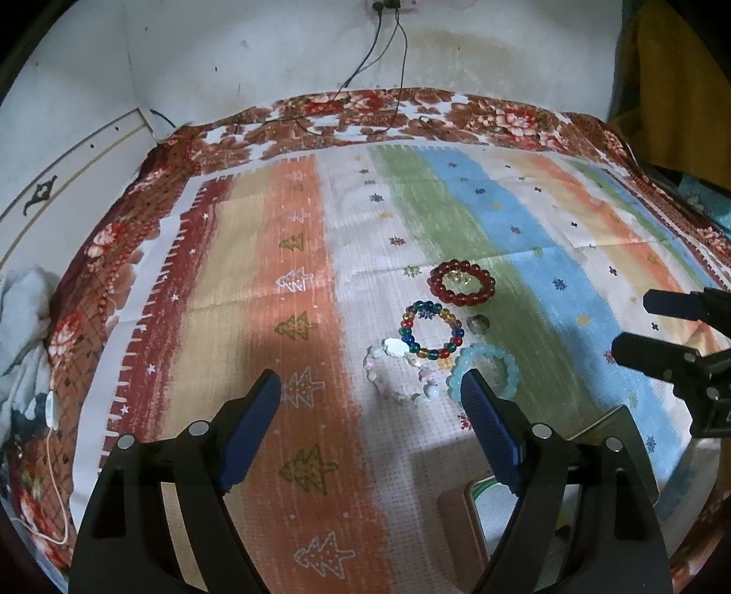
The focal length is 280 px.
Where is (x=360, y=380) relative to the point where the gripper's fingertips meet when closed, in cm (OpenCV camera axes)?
(-0.8, 3.1, 9.9)

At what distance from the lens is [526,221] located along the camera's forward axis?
15.32 inches

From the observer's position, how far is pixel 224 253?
348mm

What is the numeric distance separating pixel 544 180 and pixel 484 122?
38.6 cm

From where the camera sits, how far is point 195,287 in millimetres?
308

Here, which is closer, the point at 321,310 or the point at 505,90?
the point at 321,310

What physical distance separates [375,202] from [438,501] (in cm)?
39.7

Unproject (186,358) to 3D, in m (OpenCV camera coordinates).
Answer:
(-0.189, 0.058, 0.240)

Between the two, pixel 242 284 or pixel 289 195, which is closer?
pixel 242 284

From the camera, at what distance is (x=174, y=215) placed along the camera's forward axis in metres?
0.429

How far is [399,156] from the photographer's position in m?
0.539

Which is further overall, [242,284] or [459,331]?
[242,284]

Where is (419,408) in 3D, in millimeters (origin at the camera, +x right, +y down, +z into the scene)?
(39, 85, 212)

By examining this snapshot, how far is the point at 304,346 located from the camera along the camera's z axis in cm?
25.3

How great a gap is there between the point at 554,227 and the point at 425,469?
416 millimetres

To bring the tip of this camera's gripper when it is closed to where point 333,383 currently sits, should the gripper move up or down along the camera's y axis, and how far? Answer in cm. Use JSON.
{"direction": "down", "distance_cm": 3.3}

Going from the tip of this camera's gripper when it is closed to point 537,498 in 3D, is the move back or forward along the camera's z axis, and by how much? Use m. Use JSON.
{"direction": "back", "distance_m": 0.086}

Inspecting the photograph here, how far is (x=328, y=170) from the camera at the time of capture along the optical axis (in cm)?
49.9

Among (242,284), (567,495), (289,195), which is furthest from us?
(289,195)

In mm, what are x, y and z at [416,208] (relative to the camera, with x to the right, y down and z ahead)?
(70, -143, 407)

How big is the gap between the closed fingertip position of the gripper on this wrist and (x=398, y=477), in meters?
0.103

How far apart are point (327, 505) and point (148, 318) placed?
0.987 feet

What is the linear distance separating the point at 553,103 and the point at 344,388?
4.594 feet

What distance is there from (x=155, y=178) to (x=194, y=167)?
133mm

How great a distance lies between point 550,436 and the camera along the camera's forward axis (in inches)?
2.59

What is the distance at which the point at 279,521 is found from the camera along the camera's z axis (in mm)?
146

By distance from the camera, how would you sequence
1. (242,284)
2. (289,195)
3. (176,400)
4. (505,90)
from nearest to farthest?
(176,400) < (242,284) < (289,195) < (505,90)
